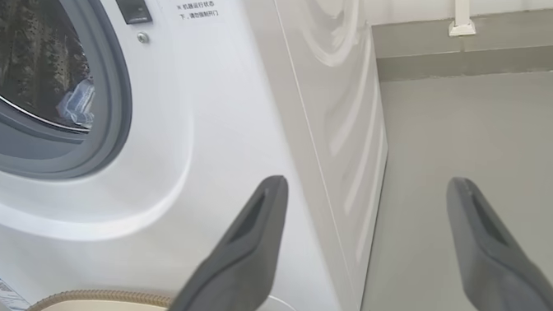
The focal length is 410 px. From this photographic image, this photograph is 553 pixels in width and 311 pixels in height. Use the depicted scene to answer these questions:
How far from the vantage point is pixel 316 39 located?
0.41 meters

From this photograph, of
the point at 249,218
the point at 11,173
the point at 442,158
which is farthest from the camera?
the point at 442,158

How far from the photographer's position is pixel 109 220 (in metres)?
0.52

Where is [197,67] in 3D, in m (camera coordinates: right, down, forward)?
(-0.058, -0.066, 0.320)

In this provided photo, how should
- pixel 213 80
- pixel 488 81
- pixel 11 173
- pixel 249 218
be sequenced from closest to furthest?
pixel 249 218
pixel 213 80
pixel 11 173
pixel 488 81

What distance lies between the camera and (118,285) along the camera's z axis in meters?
0.58

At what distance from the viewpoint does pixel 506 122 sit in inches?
32.64

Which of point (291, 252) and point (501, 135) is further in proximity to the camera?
point (501, 135)

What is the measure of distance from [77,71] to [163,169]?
0.659 ft

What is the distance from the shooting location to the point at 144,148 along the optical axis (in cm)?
42.5

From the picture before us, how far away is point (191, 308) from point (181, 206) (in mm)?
370

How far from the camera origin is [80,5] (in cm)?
34.1

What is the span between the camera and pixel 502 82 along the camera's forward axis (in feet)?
3.16

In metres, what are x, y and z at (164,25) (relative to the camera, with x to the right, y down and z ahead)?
(-0.084, -0.099, 0.329)

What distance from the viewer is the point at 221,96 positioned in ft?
1.08

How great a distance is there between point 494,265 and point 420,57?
3.530 ft

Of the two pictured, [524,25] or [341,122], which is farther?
[524,25]

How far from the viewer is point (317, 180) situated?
0.41 metres

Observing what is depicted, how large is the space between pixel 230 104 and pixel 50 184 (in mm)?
293

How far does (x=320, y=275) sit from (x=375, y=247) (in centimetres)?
25.4

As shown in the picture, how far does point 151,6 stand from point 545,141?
0.77 meters

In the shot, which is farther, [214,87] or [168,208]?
[168,208]

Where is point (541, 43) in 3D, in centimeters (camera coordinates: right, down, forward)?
(67.1, -29.1, 93.3)
